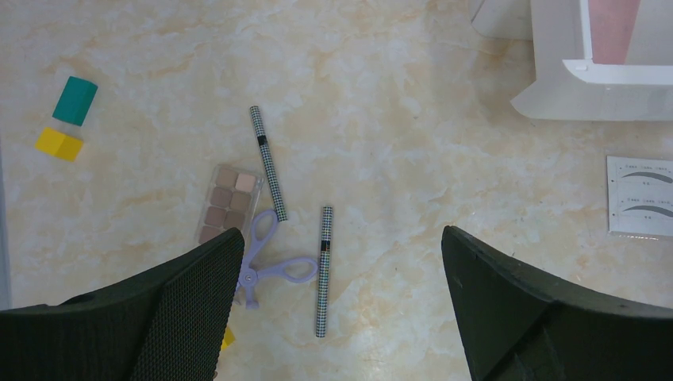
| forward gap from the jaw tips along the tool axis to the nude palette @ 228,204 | 5.5 in |
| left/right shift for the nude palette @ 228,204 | left: 4.7 in |
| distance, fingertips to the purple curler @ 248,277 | 8.6 in |
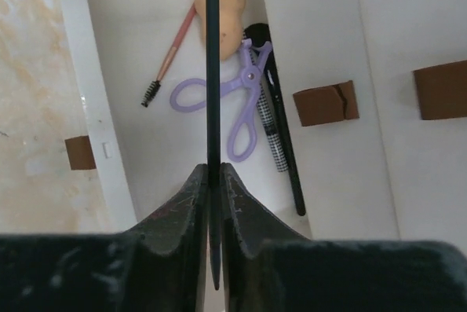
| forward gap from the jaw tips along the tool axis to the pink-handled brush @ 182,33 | 5.9 in |
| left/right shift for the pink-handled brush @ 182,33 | left: 1.1 in |
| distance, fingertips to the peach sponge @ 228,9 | 5.8 in |
